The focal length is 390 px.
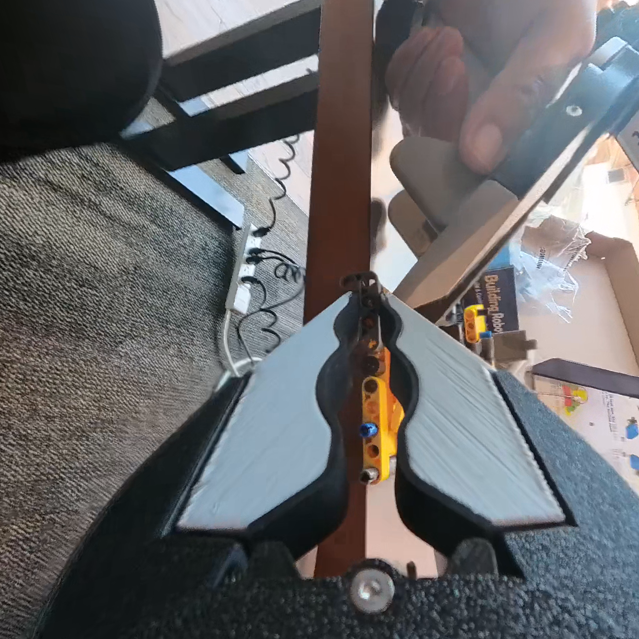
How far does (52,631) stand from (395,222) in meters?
0.188

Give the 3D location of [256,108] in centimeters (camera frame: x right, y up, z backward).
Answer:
(-10.8, 38.7, -77.6)

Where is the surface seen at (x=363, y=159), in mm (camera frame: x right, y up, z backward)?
(23, 74, -188)

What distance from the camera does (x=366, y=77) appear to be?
0.202m

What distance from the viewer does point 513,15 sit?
15.8 centimetres

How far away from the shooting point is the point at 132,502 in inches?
2.75

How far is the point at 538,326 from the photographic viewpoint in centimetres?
58.0

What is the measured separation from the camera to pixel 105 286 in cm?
82.6

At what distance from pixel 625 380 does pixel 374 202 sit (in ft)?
1.777

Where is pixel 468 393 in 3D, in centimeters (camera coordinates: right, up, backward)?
(3.5, -1.8, -8.6)

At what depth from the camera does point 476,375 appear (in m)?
0.091

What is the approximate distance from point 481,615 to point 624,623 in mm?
20

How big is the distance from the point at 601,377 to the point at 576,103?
51.3 centimetres

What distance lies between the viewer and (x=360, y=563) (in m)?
0.125

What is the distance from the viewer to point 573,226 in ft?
1.346

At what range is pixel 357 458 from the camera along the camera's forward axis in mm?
148
